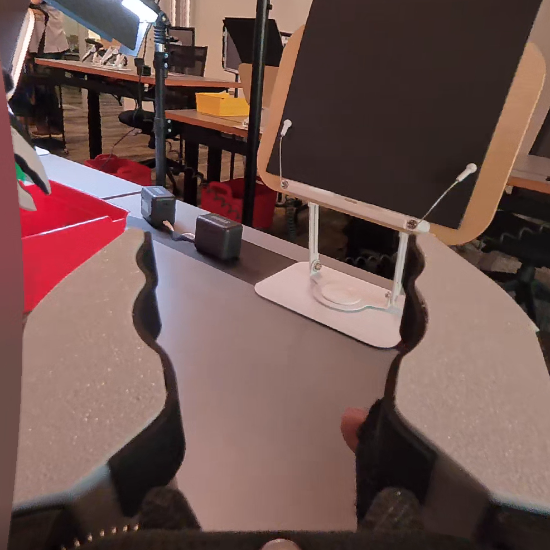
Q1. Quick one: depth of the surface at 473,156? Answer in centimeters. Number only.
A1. 49.7

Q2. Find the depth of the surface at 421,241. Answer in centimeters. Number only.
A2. 11.7

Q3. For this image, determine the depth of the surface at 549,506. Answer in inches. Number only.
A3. 2.4

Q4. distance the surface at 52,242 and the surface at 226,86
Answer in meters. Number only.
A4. 2.618

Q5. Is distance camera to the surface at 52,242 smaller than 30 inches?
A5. yes

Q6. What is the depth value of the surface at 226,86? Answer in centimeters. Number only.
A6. 286.5

